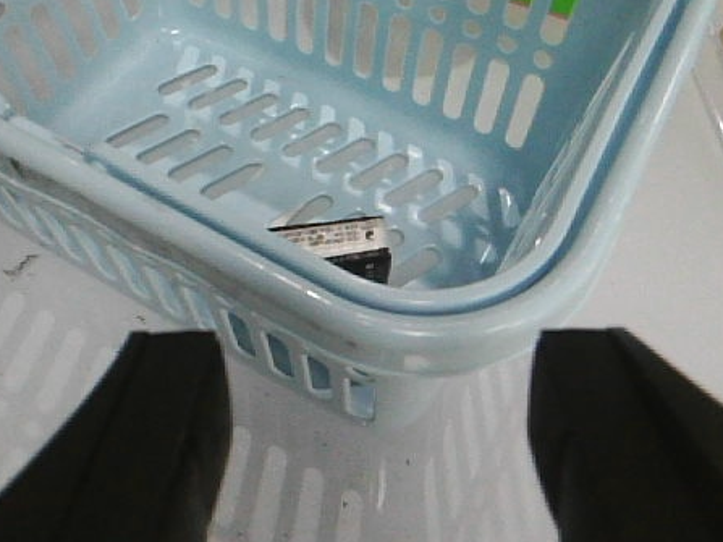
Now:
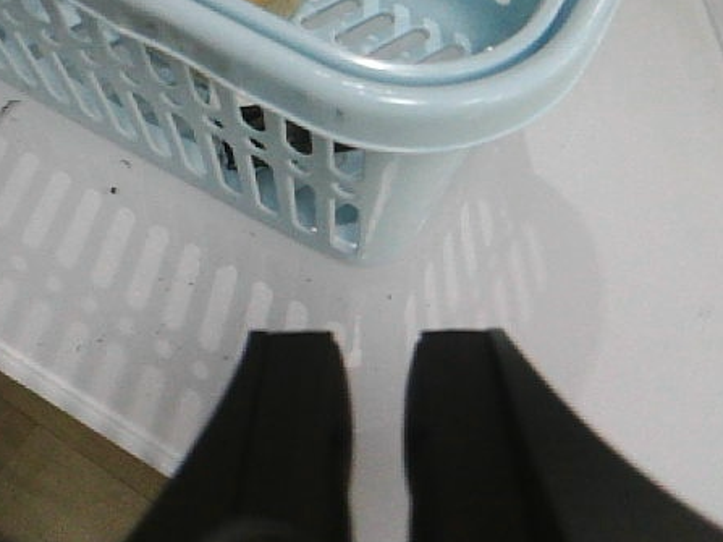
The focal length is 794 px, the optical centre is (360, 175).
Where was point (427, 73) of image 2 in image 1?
[441, 300]
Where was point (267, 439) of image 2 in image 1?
on the gripper
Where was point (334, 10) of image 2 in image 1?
[347, 152]
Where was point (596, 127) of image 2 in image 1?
[614, 269]
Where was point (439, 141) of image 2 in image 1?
[454, 367]
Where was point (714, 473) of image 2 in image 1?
out of view
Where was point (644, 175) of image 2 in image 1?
[666, 321]
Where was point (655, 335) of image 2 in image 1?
hidden
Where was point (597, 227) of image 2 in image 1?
hidden
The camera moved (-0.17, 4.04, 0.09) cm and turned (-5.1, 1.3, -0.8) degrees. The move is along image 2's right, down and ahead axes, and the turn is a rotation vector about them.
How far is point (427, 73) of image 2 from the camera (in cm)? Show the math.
In image 1: (441, 300)
Lens distortion: small
With the camera's turn undone = (441, 300) rotated by (5.1, -1.3, 0.8) degrees = (421, 229)
Disparity in y = 229 - 73 = 156 px
Pixels from centre = 229 - 175 = 54 px
Depth = (focal length × move down - pixels from centre × move ahead) / disparity = (794 × 4.04 - 54 × 0.09) / 156 = (3207.76 - 4.86) / 156 = 3202.9 / 156 = 20.5 cm
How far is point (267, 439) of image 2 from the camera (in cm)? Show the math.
In image 1: it moves with the camera, so can't triangulate
Depth by eye ≈ 8.7 cm
